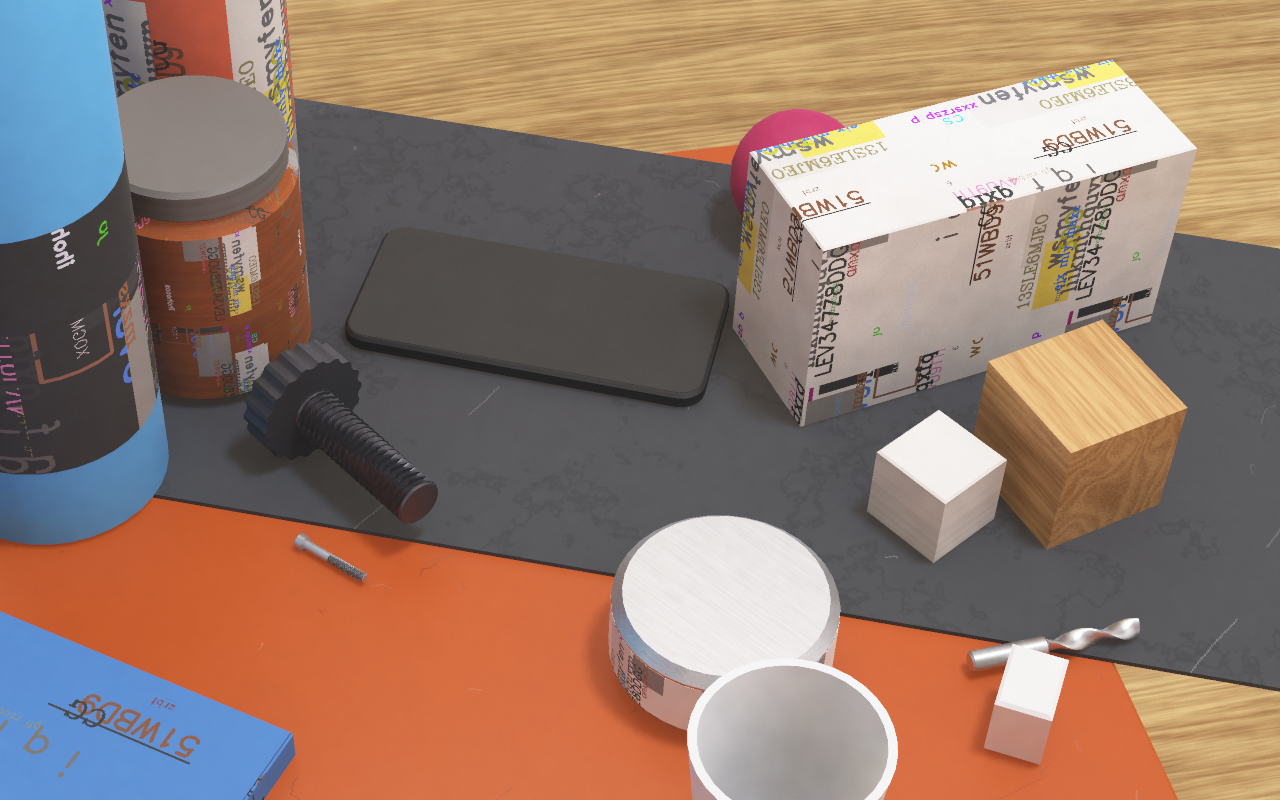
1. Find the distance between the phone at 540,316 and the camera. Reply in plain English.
Looks like 99.0 centimeters.
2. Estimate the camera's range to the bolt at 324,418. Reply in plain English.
Depth: 90.8 centimeters.
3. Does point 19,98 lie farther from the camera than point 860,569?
No
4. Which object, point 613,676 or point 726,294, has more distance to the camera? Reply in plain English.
Point 726,294 is the farther one.
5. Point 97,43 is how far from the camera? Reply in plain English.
The camera is 77.4 centimeters from point 97,43.
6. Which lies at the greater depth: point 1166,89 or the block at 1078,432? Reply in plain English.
point 1166,89
